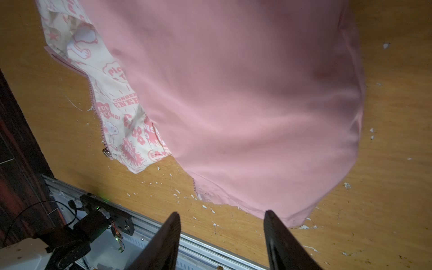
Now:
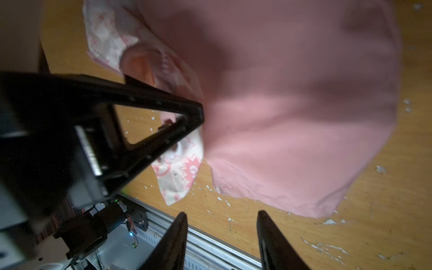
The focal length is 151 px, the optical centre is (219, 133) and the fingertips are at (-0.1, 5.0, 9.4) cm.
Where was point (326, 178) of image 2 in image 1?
[302, 196]
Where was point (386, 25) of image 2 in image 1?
[353, 71]
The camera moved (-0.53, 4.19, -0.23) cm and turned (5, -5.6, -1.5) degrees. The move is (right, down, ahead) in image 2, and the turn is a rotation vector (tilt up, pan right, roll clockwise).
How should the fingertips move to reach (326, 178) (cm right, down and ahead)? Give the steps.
Same point in image 1: (302, 196)
Lens distortion: small
Without the rotation = (302, 196) rotated by (-5, 5.6, 1.5) degrees = (325, 219)
Disparity in y = 219 - 178 = 41 px
Pixels from centre = 219 - 133 = 86 px
Depth = (focal length * move down - pixels from centre * move ahead) / disparity = (151 * 4.19 - 86 * (-0.23)) / 41 = (632.69 - (-19.78)) / 41 = 652.47 / 41 = 15.9 cm
Right of the camera ≈ 11.2 cm
Down from the camera ≈ 4.4 cm
Offset = (right, down, depth) - fingertips = (11.2, 4.4, 15.9) - (-0.1, 5.0, 9.4) = (11.3, -0.6, 6.5) cm
Between the fingers? no
